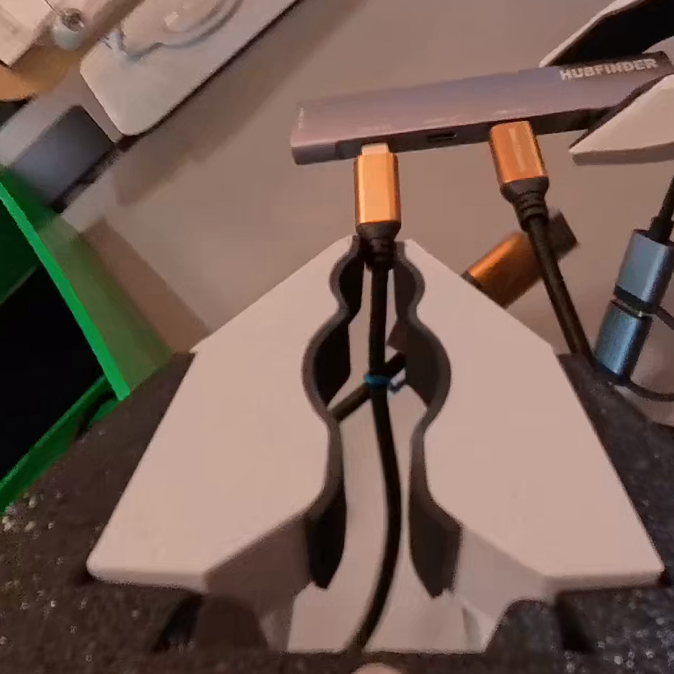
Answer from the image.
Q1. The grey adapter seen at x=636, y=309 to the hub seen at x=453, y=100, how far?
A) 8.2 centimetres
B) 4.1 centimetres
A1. A) 8.2 centimetres

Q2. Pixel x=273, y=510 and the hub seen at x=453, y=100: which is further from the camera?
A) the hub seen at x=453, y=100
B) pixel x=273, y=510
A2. A) the hub seen at x=453, y=100

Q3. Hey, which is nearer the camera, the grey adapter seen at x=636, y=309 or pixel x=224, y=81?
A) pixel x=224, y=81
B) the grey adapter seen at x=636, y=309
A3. B) the grey adapter seen at x=636, y=309

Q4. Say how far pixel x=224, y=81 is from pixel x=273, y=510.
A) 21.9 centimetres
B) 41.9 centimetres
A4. B) 41.9 centimetres

